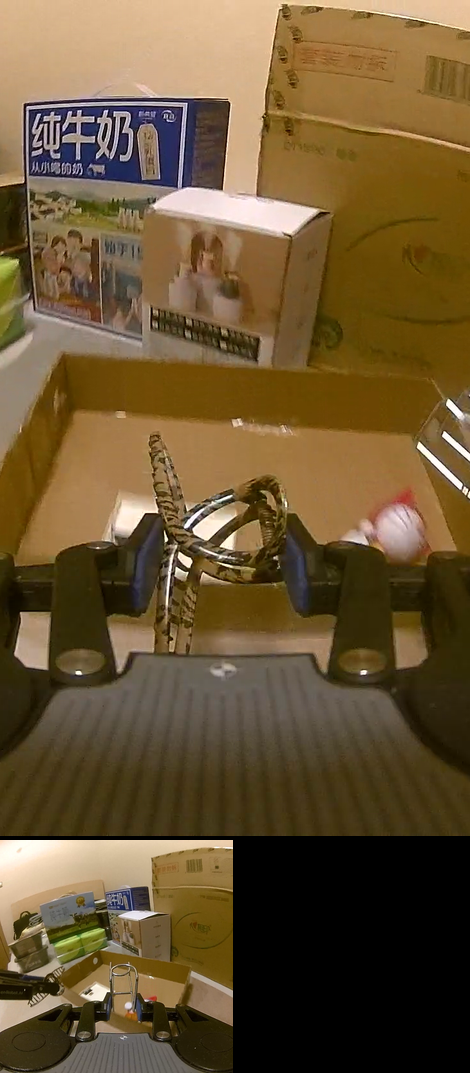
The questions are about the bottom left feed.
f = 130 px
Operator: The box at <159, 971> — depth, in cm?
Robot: Roughly 38.8 cm.
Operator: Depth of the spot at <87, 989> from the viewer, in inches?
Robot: Roughly 16.0 in.
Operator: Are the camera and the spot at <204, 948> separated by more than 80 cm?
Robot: No.
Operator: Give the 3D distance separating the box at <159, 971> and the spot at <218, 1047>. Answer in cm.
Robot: Roughly 36.4 cm.
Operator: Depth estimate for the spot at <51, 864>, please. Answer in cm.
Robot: Roughly 133.8 cm.
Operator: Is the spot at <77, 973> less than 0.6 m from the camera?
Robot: Yes.
